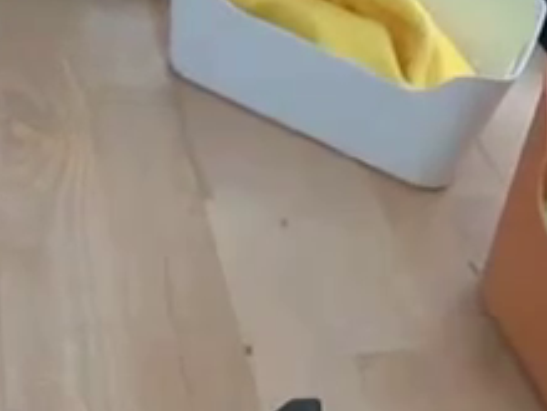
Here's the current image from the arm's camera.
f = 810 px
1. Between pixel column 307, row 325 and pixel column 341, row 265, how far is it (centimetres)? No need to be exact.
~4 centimetres
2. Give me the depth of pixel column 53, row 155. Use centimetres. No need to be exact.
~40 centimetres
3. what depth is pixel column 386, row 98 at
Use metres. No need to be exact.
~0.41 metres
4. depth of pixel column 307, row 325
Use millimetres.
~352 millimetres
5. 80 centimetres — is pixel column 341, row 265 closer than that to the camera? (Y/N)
Y
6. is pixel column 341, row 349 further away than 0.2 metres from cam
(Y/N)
Y
